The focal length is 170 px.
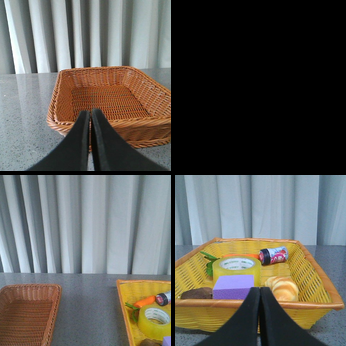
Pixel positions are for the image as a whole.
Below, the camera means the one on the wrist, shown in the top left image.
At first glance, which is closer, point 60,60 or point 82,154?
point 82,154

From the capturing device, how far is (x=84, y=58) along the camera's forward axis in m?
0.78

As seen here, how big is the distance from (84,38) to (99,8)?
0.14 meters

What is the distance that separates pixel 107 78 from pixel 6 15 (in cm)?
49.1

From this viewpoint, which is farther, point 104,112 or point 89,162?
point 104,112

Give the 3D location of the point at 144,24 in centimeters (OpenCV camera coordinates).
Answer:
(23.9, -24.7, 69.1)

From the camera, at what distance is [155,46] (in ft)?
2.47

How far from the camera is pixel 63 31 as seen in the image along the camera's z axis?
713 mm

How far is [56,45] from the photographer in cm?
73.8

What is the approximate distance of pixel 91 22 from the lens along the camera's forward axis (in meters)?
0.72

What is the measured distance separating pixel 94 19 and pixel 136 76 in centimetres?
33.7

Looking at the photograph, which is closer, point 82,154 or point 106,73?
point 82,154

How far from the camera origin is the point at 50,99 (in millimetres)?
493

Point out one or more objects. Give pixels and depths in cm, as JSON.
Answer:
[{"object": "brown wicker basket", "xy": [121, 123], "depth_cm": 24.4}]

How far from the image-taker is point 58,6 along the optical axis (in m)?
0.67

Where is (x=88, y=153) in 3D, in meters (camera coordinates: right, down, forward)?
(0.001, 0.034, 0.088)

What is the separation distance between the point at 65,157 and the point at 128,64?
767 millimetres

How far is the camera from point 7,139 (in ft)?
1.10
